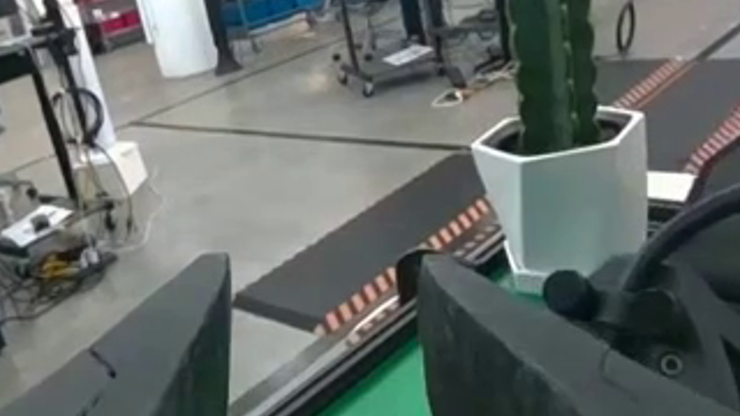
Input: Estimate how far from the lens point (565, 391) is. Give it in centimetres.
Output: 7.0 cm from the camera.
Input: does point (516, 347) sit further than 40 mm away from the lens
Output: yes
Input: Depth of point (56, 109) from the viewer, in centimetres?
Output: I'd estimate 319.9 cm.
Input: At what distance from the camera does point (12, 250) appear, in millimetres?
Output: 2965 mm.
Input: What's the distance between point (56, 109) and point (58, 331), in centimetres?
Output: They're about 113.1 cm apart.
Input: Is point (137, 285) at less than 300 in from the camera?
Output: yes
